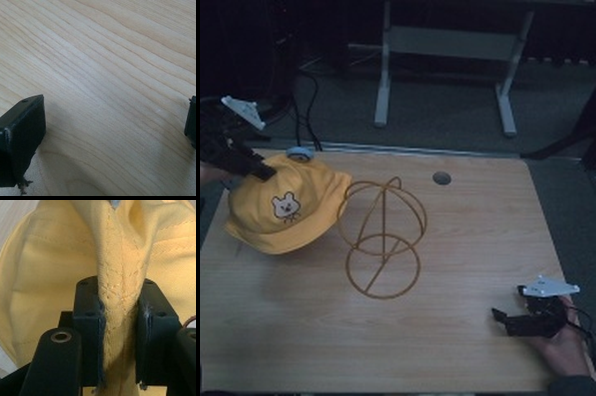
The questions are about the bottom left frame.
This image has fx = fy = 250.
Report the point-to-point distance between the spot at (x=175, y=322) and the cap seen at (x=118, y=267).
A. 0.057 m B. 0.027 m
Answer: B. 0.027 m
Where along the depth axis is the cap seen at (x=118, y=267), counting from the camera?
A. 0.287 m B. 0.089 m C. 0.050 m D. 0.160 m
Answer: B. 0.089 m
whats closer to the camera the spot at (x=158, y=355) or the spot at (x=1, y=232)
A. the spot at (x=158, y=355) B. the spot at (x=1, y=232)
Answer: A. the spot at (x=158, y=355)
From where this photo was taken, how far away is the spot at (x=172, y=337)?
A. 0.762 m B. 0.360 m C. 0.170 m D. 0.081 m
Answer: D. 0.081 m
